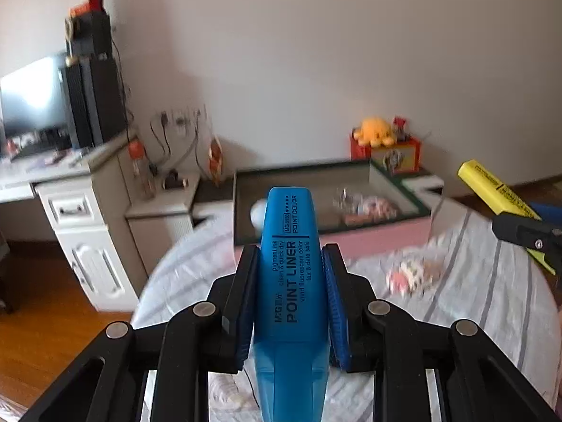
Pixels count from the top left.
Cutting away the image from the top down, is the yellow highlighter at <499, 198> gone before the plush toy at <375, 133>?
No.
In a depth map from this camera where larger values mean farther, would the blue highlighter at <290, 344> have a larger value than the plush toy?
No.
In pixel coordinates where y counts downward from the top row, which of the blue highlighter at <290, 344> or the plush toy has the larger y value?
The blue highlighter.
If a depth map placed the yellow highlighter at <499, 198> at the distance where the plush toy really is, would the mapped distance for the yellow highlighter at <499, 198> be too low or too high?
Too high.
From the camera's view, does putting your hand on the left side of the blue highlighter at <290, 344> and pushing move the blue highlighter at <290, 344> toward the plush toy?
Yes.
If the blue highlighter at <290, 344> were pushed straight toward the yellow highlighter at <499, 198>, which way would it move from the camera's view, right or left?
Right.
